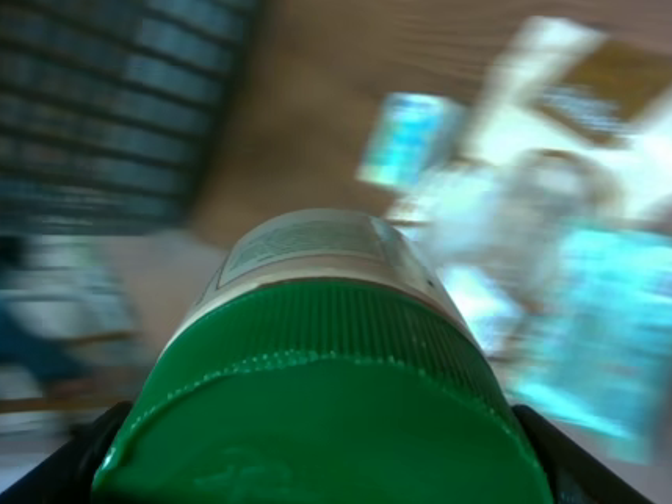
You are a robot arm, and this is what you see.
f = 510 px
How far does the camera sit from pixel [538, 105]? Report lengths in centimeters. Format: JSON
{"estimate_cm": 31.6}
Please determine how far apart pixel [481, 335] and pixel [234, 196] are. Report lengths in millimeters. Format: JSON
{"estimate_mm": 354}
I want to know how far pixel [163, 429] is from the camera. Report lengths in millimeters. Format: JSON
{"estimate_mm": 63}
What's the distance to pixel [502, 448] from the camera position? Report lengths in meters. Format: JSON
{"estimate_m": 0.064}
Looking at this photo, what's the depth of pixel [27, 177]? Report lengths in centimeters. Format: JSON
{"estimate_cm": 47.4}
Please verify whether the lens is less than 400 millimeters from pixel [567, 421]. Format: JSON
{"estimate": true}
